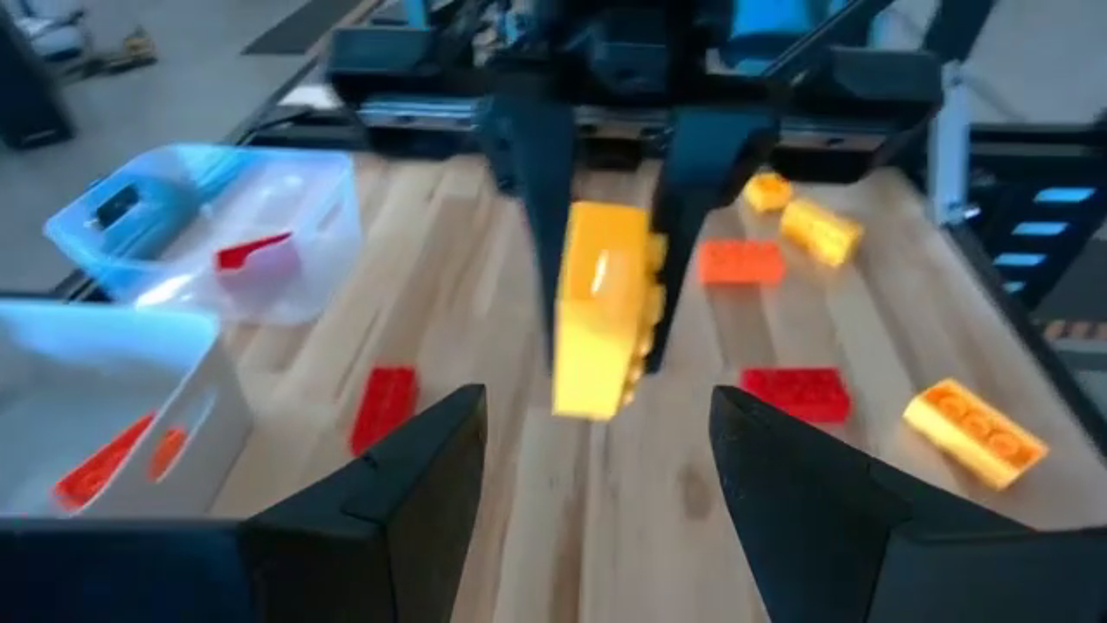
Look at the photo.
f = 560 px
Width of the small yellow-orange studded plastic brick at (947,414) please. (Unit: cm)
roughly 3.8 cm

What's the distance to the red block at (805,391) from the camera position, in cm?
roughly 35.9 cm

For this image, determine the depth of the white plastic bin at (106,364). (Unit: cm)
roughly 36.9 cm

